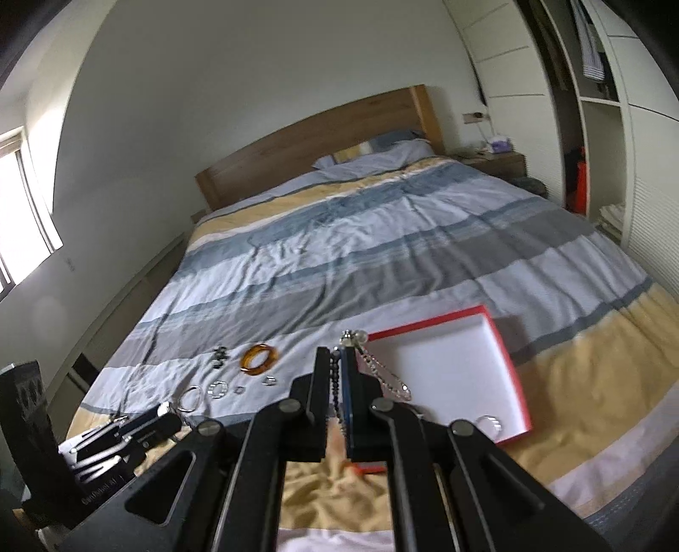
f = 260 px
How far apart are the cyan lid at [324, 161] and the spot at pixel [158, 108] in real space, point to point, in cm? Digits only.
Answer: not in this picture
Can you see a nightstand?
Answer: yes
